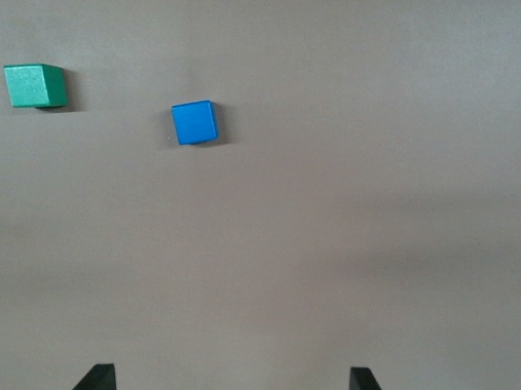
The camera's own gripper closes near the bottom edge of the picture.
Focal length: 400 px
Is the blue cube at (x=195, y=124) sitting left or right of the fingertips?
left
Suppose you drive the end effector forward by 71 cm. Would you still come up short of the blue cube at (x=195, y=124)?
no
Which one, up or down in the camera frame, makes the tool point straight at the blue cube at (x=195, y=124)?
up
